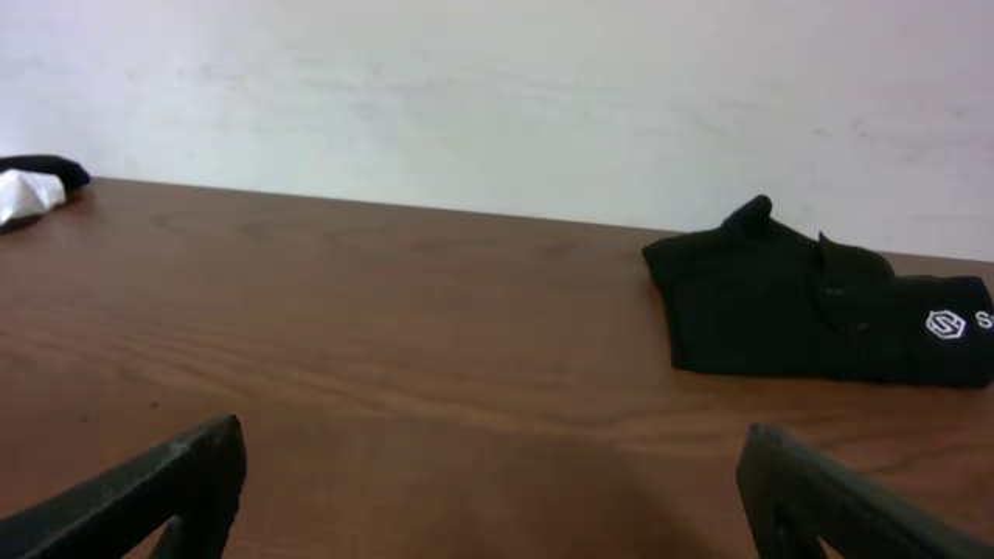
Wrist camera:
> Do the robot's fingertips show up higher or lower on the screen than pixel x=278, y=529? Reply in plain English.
The robot's fingertips are higher in the camera image.
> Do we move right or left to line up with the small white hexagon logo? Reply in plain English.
The small white hexagon logo? right.
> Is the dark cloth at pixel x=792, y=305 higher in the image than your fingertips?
Yes.
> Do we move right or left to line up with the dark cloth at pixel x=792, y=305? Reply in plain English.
The dark cloth at pixel x=792, y=305? right.
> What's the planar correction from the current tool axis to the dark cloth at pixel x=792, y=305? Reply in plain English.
It's 241mm right and 118mm down.
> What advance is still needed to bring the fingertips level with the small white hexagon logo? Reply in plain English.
243mm along the approach axis.
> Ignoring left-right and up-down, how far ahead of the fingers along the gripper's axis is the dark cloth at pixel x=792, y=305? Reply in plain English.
Approximately 290mm.
